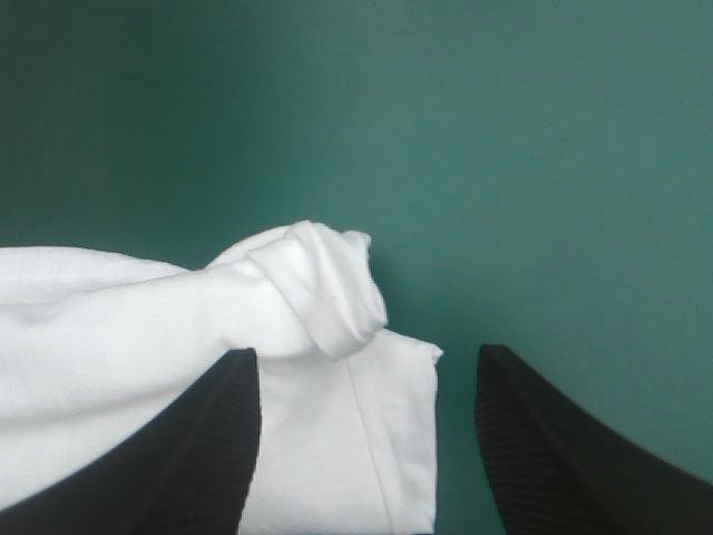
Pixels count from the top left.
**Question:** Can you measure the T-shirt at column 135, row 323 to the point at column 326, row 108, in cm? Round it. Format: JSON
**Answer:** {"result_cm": 13}

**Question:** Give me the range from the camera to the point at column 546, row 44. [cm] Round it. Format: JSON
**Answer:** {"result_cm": 24}

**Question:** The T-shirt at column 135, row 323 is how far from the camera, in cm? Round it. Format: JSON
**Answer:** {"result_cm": 20}

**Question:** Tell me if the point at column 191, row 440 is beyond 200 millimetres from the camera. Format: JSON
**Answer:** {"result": false}

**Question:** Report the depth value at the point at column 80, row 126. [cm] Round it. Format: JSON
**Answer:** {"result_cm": 27}

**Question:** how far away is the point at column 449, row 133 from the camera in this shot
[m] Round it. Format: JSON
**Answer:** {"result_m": 0.25}

